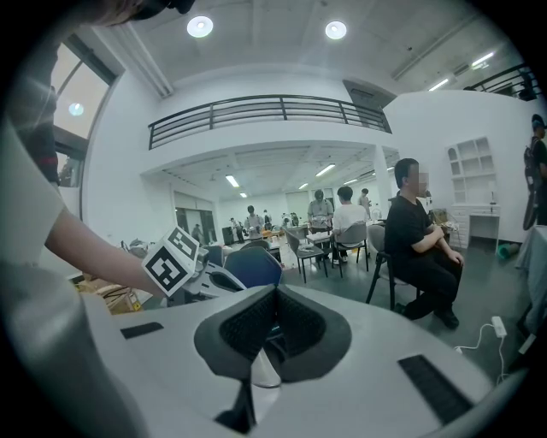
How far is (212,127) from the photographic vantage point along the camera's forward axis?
2.272 metres

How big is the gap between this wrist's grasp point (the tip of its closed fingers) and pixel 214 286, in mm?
161

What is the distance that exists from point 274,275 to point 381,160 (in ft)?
12.180

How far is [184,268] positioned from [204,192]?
5.927m

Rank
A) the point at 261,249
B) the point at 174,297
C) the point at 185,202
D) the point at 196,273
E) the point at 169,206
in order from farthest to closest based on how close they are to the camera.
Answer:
the point at 185,202, the point at 169,206, the point at 261,249, the point at 196,273, the point at 174,297

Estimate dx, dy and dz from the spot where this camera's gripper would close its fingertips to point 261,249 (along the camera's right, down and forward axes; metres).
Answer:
(-0.102, 0.189, 0.945)

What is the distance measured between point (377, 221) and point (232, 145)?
10.908ft

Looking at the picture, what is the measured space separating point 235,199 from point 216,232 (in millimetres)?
1737

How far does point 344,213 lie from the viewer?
1638 millimetres

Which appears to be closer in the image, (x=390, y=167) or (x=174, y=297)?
(x=174, y=297)

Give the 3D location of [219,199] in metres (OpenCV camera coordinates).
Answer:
(-2.576, -0.947, 5.641)

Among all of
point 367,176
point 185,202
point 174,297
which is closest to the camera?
point 174,297

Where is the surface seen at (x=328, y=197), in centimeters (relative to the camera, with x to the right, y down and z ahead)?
(278.1, -119.8, 635.9)

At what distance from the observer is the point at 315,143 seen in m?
2.514

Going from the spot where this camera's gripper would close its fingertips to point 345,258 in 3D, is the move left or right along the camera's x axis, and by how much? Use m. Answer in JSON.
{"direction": "right", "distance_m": 1.371}

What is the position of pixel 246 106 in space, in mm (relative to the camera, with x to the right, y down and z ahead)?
(-646, -2583, 2335)

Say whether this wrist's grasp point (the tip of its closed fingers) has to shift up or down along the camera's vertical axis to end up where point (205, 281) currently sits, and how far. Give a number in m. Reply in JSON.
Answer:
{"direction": "down", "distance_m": 0.056}

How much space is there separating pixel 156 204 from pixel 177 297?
374.1 centimetres

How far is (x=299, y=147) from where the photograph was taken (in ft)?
10.191

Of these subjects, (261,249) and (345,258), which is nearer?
(261,249)

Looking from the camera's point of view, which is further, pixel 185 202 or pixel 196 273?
pixel 185 202

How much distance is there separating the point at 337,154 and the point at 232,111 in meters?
3.379

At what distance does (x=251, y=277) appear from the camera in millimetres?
964

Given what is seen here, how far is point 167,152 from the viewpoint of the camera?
6.739ft

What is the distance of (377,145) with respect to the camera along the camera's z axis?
2.549m

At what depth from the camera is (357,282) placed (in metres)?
1.562

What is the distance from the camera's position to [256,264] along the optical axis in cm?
99.6
